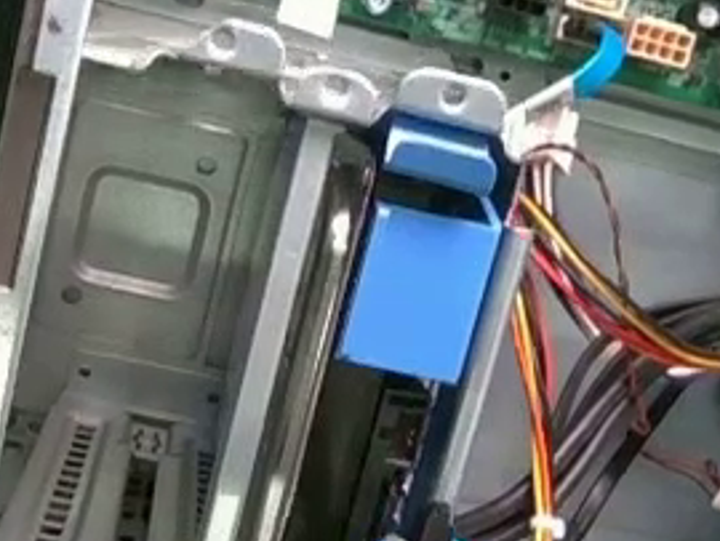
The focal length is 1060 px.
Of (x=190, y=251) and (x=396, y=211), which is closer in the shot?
(x=396, y=211)

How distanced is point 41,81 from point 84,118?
0.551ft

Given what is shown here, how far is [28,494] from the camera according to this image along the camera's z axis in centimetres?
26.1

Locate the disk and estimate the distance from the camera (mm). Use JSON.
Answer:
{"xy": [417, 278], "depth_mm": 173}

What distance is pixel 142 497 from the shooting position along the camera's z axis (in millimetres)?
276

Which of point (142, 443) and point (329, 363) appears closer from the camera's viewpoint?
point (329, 363)

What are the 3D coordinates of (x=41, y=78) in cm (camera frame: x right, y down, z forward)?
(-4.7, -2.8, 15.1)

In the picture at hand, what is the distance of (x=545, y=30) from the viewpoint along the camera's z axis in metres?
0.31

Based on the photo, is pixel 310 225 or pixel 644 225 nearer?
pixel 310 225

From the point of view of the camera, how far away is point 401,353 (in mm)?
175

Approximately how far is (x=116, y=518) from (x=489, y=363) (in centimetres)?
11.8

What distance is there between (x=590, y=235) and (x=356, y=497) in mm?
179

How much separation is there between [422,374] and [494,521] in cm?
11.6

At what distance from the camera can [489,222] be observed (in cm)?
17.6

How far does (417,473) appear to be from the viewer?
189mm

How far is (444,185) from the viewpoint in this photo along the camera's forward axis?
174mm

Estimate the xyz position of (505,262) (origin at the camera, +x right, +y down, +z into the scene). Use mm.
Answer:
(25, -1, 184)

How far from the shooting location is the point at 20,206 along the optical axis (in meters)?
0.15
